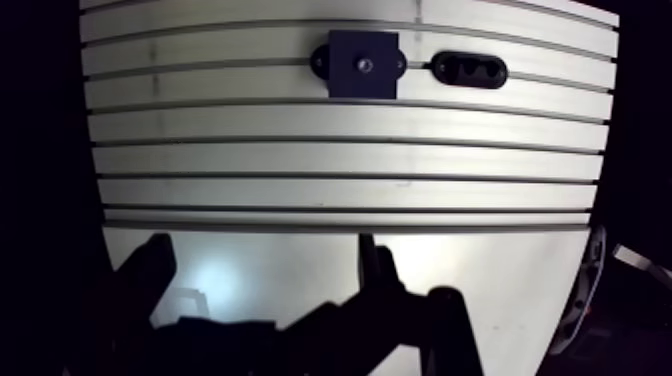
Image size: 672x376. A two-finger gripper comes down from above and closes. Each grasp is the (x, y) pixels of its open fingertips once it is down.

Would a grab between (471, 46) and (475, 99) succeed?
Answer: Yes

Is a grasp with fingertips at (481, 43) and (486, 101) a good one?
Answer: Yes

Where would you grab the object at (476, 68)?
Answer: [[470, 96], [472, 48]]

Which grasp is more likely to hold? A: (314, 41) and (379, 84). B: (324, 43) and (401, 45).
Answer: B

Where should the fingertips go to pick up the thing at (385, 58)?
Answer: [[321, 62], [401, 66]]

